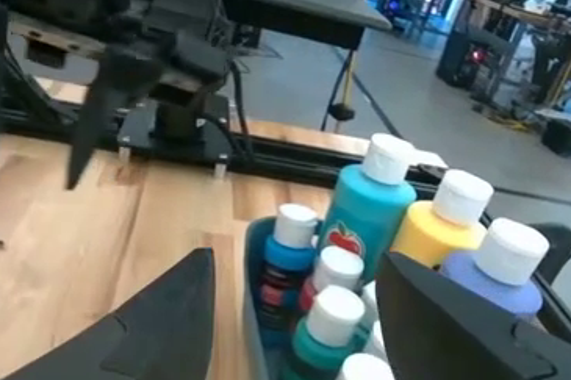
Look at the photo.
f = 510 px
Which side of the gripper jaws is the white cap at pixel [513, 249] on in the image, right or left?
Right

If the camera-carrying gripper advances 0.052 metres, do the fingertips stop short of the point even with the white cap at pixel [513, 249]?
Yep

